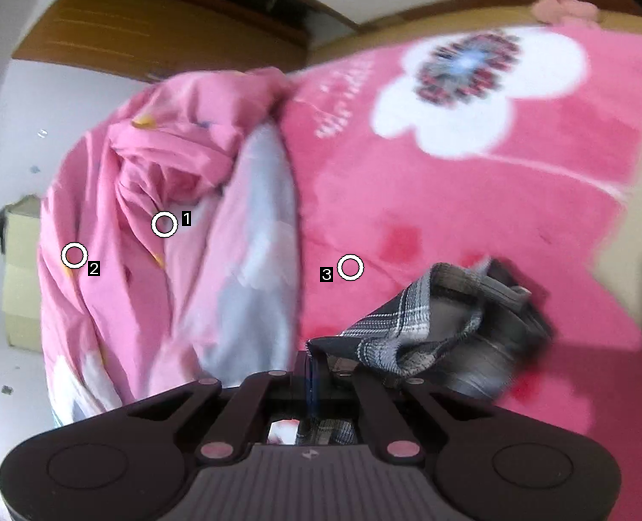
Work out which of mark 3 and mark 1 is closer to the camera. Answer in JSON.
{"answer": "mark 3"}
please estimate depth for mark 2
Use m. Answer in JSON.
{"answer_m": 0.518}
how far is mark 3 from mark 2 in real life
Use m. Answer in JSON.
{"answer_m": 0.568}
